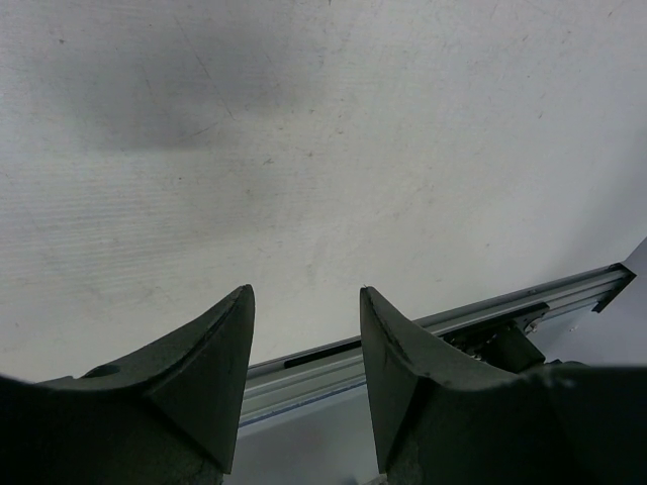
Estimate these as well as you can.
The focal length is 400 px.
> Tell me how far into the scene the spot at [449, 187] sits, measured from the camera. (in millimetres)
294 millimetres.
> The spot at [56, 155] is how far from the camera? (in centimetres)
16.3 centimetres.
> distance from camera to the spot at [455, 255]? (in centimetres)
36.2 centimetres.
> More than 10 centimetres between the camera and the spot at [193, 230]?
Yes.
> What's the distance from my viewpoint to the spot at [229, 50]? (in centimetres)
16.7 centimetres.
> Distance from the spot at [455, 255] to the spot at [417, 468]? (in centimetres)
31.4 centimetres.
